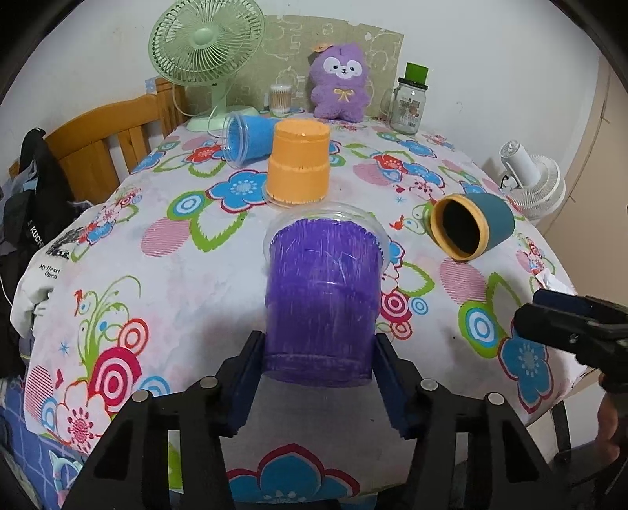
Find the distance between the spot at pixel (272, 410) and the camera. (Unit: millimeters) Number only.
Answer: 120
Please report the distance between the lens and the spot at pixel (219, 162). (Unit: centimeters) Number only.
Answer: 30.1
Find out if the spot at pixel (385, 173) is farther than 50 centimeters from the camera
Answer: No
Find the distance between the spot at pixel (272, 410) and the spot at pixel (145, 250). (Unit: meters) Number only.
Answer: 0.182
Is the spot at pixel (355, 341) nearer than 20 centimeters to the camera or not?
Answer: Yes
